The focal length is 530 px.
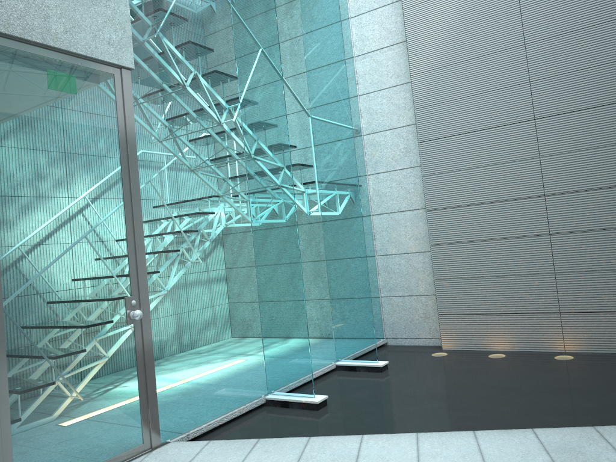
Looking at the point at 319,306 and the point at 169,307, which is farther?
the point at 319,306

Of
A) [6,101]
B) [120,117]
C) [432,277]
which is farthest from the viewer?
[432,277]

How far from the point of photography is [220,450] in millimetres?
2671

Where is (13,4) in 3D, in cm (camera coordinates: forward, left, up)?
(242, 134, 94)

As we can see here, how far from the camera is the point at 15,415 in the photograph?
2236 millimetres

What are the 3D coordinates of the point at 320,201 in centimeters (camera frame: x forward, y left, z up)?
(450, -10, 10)

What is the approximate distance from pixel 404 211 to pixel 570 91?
68.6 inches

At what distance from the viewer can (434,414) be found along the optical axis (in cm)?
305

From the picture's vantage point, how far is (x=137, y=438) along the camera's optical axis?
272 cm

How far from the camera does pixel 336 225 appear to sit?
4410 millimetres

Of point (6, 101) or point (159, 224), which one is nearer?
point (6, 101)

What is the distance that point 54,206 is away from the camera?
250cm

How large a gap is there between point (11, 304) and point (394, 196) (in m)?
3.61

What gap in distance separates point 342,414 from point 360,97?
3210 millimetres

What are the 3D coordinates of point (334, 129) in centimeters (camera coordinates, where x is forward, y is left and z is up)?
(442, -22, 69)

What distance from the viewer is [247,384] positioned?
11.4 ft

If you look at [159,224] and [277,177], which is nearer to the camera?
[159,224]

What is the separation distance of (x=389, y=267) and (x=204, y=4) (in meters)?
2.92

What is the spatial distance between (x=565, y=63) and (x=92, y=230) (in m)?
3.66

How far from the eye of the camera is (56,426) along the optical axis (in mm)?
2377

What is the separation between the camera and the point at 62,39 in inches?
103

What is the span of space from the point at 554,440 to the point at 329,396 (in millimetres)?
1593

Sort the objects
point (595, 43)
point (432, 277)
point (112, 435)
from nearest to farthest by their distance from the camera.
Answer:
point (112, 435)
point (595, 43)
point (432, 277)
